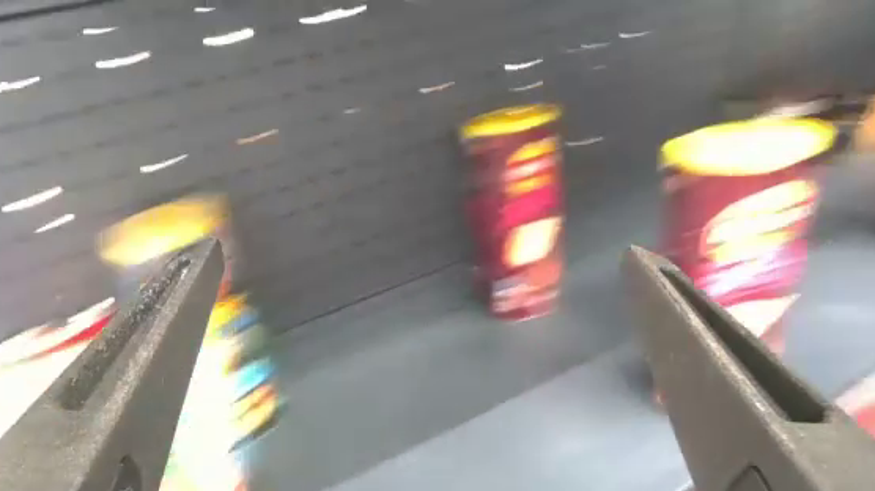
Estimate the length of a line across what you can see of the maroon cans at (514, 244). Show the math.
Actual size ≈ 21.1 cm
Edge pixels: (509, 108), (517, 320)
Size in pixels = √((517 − 509)² + (320 − 108)²) = 212 px
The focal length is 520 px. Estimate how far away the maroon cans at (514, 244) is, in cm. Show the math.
Distance from the camera = focal length × actual size ÷ size in pixels = 520 × 21.1 ÷ 212 = 51.8 cm
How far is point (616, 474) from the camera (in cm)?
36.4
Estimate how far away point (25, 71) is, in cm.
33.9
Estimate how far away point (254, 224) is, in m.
0.447
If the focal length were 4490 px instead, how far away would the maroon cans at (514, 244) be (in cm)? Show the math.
Distance from the camera = focal length × actual size ÷ size in pixels = 4490 × 21.1 ÷ 212 = 446.9 cm
